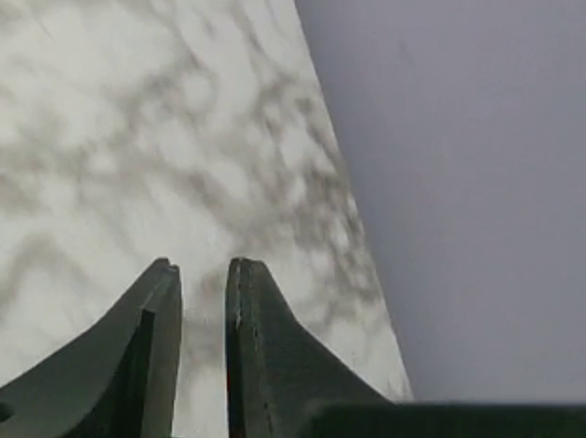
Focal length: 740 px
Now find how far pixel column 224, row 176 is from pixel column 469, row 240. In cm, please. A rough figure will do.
27cm.
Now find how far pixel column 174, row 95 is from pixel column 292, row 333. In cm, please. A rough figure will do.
45cm.
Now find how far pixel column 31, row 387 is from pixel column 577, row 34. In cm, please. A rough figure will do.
63cm.
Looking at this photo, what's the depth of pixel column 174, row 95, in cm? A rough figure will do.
53cm.
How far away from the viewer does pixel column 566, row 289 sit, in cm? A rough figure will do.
68cm.
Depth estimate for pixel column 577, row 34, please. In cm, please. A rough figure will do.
62cm.
